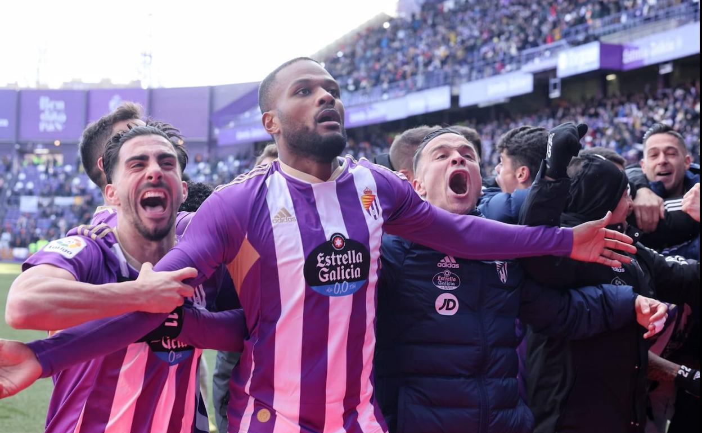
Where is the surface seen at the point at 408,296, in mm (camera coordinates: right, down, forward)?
(271, 381, 3205)

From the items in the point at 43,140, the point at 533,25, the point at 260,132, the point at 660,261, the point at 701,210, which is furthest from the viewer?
the point at 43,140

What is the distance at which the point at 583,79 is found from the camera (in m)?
26.2

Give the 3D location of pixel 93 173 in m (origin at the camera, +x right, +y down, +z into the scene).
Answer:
(-1.42, -0.24, 3.73)

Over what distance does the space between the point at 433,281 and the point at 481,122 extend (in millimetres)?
27414

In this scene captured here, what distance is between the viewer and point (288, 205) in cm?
277

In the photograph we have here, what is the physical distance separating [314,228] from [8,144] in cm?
4803

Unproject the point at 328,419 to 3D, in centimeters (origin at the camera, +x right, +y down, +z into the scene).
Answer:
(-9, 81, 269)

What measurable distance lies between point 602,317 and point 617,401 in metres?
0.47

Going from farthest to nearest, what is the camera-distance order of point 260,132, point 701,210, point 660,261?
point 260,132 > point 660,261 > point 701,210

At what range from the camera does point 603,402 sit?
3557mm

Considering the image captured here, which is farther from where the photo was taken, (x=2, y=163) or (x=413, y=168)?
(x=2, y=163)

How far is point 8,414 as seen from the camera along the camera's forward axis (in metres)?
6.43

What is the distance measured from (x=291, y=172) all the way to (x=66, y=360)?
114 centimetres

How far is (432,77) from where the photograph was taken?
96.1 ft

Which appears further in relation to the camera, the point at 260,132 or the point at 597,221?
the point at 260,132

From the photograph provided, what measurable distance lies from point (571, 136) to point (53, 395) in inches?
96.9

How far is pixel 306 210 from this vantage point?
2.78m

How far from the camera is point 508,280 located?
330 centimetres

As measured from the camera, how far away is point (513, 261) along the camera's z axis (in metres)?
3.40

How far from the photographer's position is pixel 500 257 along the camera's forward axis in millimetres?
3139

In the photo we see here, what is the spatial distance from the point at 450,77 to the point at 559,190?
1026 inches

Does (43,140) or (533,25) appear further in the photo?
(43,140)
